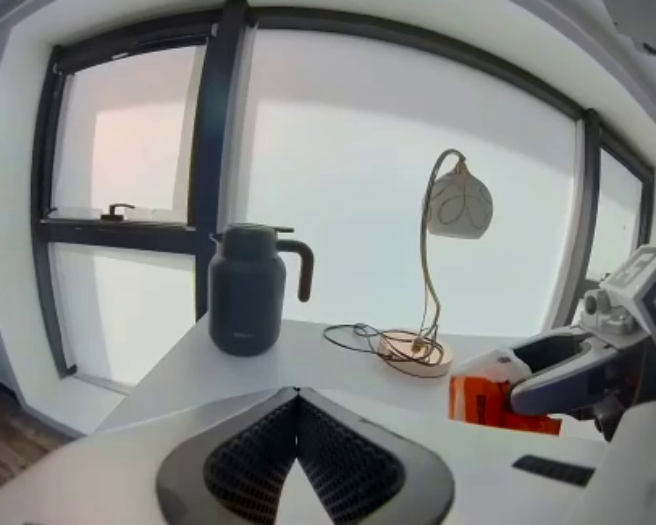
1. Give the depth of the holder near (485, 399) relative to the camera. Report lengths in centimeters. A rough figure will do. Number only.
16
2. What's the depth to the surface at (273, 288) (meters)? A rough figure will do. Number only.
0.39
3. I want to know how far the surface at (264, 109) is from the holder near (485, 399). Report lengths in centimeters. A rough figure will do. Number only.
97
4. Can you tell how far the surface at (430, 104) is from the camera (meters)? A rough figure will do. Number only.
0.83
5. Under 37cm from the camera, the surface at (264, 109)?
No
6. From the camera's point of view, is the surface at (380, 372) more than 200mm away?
Yes
